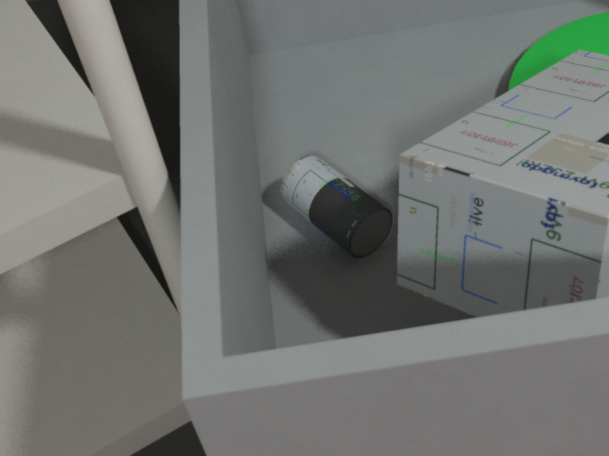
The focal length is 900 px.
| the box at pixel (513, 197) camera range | 13.8 inches. |
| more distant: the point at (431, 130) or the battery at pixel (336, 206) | The point at (431, 130). |
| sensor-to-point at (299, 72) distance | 24.8 inches. |
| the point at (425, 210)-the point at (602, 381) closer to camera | The point at (602, 381). |
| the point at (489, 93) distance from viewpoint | 23.2 inches. |
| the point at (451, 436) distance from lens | 11.7 inches. |
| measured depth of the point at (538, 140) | 15.3 inches. |
